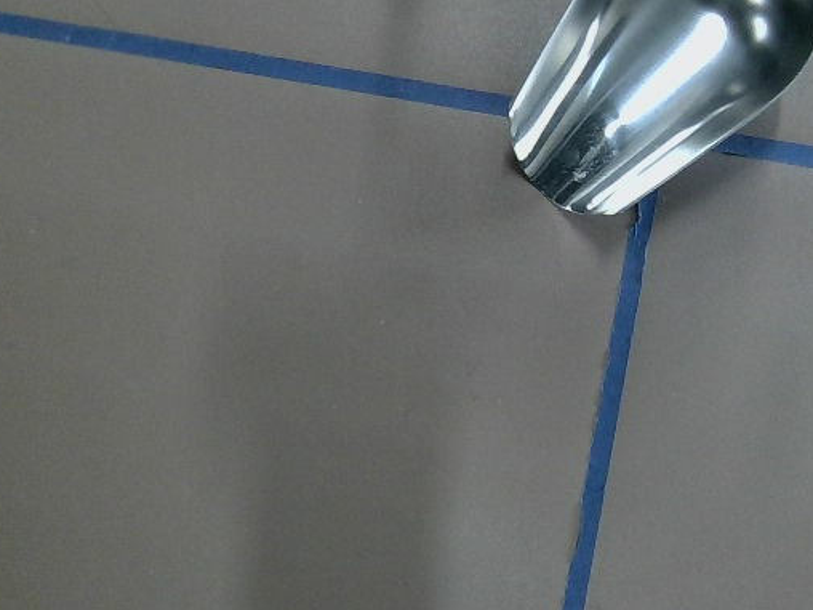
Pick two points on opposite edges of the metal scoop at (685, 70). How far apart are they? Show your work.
Real size ≈ 9.5 cm
Edges: (571, 0), (756, 114)
Size in pixels = √((756 - 571)² + (114 - 0)²) = 217 px
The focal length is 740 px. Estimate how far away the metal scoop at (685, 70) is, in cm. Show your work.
Depth = focal length · real size / size in pixels = 740 · 9.5 / 217 = 32.4 cm
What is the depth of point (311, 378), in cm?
35.7
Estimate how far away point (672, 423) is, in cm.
35.2
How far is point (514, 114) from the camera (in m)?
0.341
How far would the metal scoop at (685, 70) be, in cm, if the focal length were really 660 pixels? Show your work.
Depth = focal length · real size / size in pixels = 660 · 9.5 / 217 = 28.9 cm
